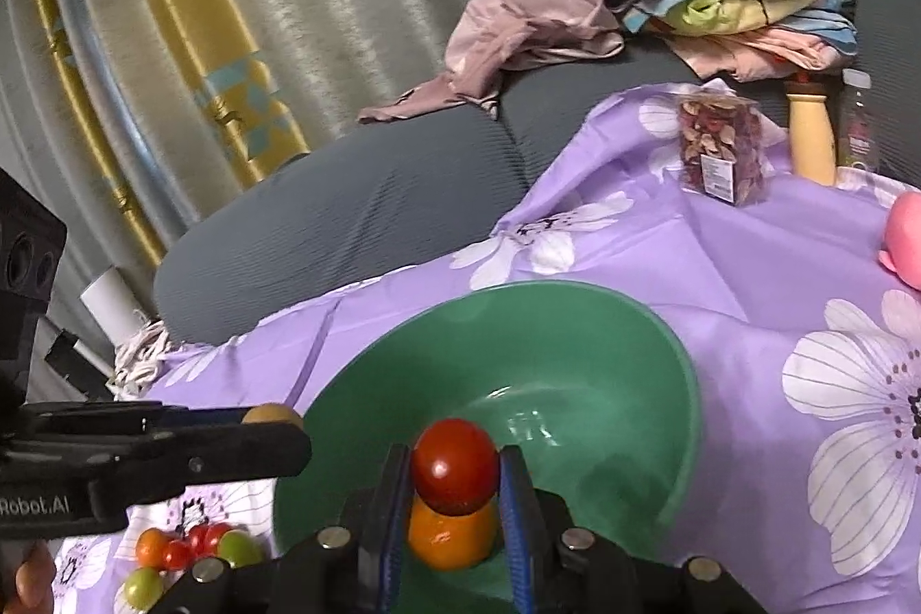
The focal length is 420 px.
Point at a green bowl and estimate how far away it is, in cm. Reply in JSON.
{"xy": [572, 372], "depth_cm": 24.7}
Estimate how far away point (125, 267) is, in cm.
105.4
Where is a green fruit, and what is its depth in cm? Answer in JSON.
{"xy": [237, 546], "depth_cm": 24.1}
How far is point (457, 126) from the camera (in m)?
0.517
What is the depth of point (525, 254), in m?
0.406
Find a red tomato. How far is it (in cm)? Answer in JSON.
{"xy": [455, 459], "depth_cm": 10.9}
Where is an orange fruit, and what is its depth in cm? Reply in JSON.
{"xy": [447, 543], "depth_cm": 18.3}
